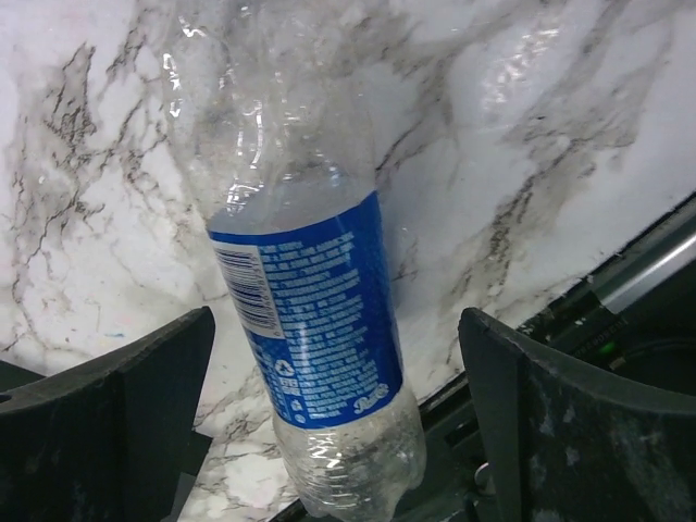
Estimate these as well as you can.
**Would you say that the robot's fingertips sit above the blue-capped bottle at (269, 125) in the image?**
no

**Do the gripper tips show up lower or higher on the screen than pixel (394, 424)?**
higher

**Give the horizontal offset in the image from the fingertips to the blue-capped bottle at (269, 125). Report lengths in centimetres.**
2.5 to the left

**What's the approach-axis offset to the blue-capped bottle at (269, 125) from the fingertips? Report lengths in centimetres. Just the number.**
6.2

